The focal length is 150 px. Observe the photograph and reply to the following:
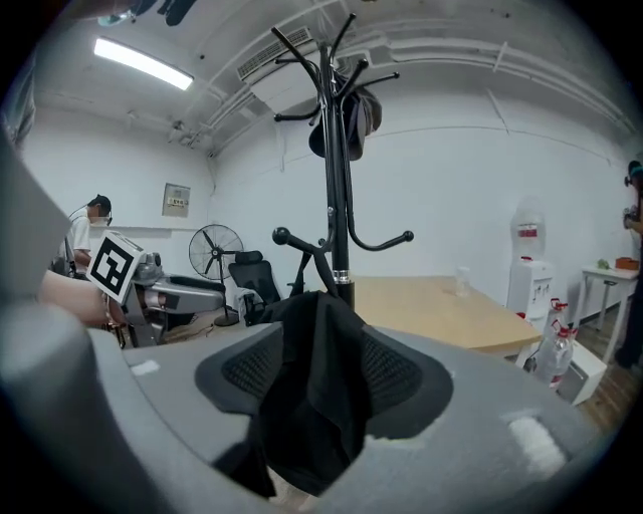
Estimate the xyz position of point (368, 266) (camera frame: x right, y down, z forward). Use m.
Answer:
(0.409, 0.125, 1.319)

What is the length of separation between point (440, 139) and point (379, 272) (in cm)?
135.2

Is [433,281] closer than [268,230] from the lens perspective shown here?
Yes

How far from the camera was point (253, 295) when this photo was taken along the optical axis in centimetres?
109.3

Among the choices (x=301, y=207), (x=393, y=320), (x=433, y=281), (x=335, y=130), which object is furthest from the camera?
(x=301, y=207)

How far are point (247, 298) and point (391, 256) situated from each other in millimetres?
1221

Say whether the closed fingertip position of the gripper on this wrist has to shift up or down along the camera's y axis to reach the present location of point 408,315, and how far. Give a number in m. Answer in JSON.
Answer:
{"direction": "down", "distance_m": 0.207}

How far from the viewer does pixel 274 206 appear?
5.654 ft

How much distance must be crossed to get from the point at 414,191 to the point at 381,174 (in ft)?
1.081

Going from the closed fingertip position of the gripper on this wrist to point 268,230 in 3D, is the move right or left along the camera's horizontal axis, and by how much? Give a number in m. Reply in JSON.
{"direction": "left", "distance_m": 0.645}

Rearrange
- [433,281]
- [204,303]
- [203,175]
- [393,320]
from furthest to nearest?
1. [203,175]
2. [433,281]
3. [393,320]
4. [204,303]

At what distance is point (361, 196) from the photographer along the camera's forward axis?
1316 mm

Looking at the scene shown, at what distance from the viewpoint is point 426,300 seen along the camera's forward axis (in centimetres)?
65.1

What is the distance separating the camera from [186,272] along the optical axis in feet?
6.618

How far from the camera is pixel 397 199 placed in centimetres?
118.3

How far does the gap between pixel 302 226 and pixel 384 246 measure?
137.6 centimetres

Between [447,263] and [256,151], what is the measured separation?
2.637 m

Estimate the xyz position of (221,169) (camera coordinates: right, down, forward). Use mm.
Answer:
(-1814, -1503, 2229)

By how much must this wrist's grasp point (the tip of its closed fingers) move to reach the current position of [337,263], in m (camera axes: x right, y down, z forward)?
(0.033, -0.034, 0.159)

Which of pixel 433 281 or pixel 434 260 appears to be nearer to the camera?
pixel 433 281

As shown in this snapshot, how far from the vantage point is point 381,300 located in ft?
2.441

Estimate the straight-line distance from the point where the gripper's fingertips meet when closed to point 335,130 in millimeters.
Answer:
339

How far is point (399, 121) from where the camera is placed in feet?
3.595

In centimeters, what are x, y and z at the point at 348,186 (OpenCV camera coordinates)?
(4.8, -12.3, 26.6)

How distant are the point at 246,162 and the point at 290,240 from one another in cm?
247.5

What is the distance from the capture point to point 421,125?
1.009 metres

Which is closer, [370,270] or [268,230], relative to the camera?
[370,270]
